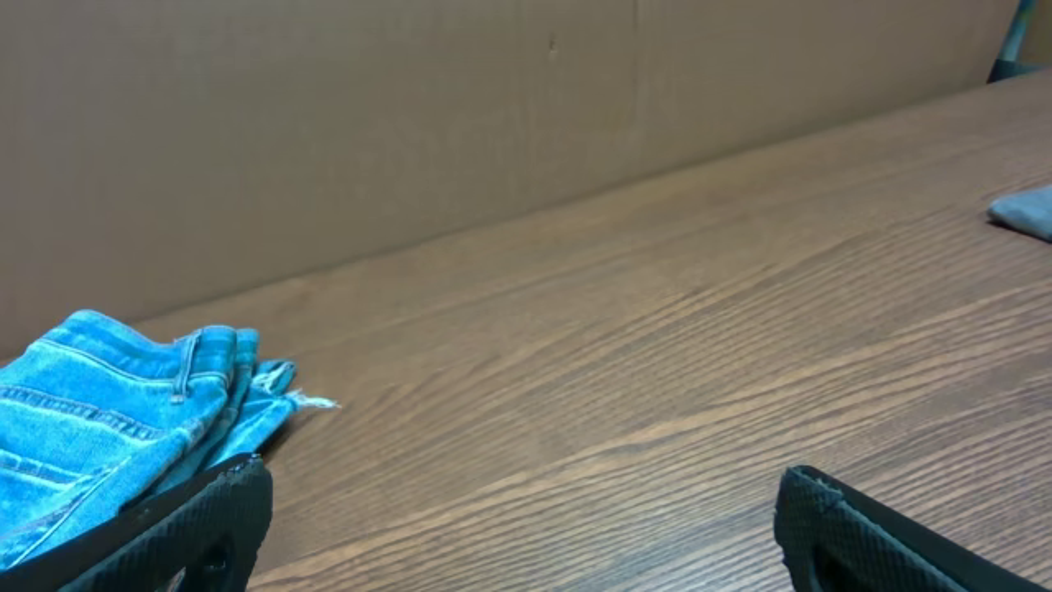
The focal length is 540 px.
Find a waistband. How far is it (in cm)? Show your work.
Location: (217, 347)
Edge pixels: (43, 336), (254, 360)
Apparent span = sqrt((254 - 43)^2 + (360 - 336)^2) = 212 px
True span ≈ 14.7 cm
Depth = focal length * true span / apparent span = 540 * 14.7 / 212 = 37.4 cm
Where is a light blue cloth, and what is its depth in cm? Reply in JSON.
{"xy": [1021, 211], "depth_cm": 44.1}
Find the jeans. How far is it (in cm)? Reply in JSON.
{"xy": [129, 410], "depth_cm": 34.6}
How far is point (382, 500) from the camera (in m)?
0.313
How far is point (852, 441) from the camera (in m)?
0.296
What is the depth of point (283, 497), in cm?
32.8
